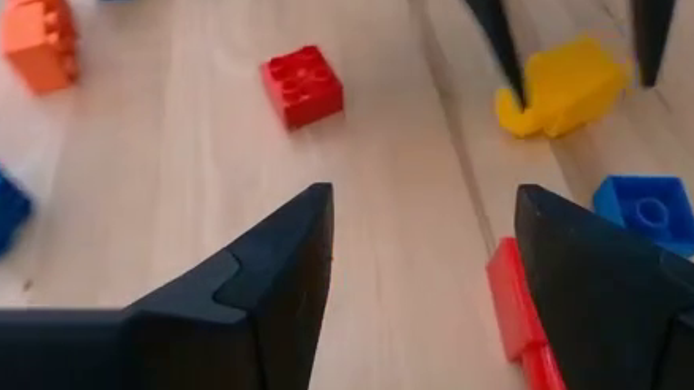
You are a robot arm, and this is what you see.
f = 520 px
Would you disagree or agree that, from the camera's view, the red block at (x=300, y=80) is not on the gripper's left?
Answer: Disagree.
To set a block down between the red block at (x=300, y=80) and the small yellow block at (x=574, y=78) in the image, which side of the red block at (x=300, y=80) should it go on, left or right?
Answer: Right.
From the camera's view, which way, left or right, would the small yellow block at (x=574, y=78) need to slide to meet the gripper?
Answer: Left.
